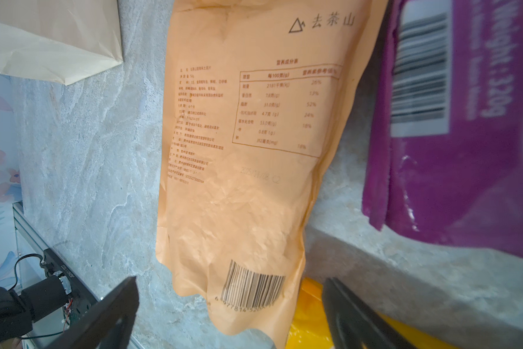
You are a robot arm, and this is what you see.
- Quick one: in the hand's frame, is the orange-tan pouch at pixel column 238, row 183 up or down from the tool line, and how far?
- up: 1.7 cm
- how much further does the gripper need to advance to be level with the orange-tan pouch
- 6.7 cm
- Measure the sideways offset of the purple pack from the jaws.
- right: 8.3 cm
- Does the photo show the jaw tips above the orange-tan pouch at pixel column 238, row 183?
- no
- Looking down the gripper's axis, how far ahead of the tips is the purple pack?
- 0.9 cm
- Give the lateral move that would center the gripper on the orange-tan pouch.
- right: 0.2 cm
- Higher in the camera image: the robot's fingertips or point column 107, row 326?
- the robot's fingertips
